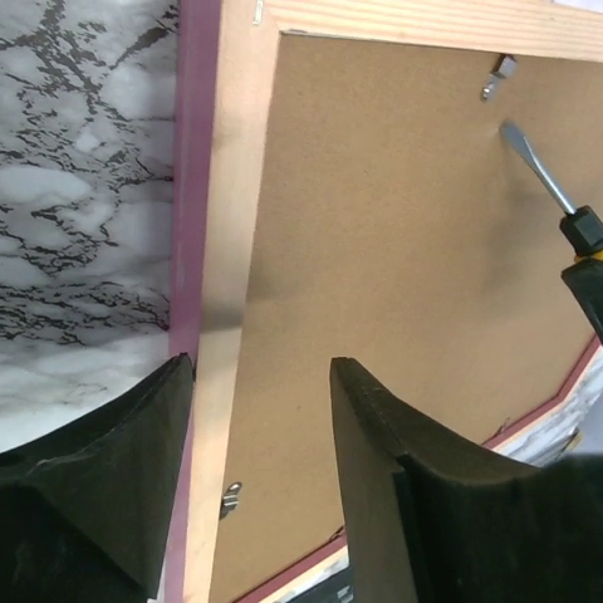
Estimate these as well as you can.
In the gripper's forward direction, the gap from the tips to the brown fibreboard backing board @ [412, 251] measures 0.066m.
The fingertips would draw even with the screwdriver @ [593, 241] after a forward move of 0.059m.
Measured against the claw, the screwdriver @ [593, 241] lies right.
The brown fibreboard backing board @ [412, 251] lies to the gripper's right.
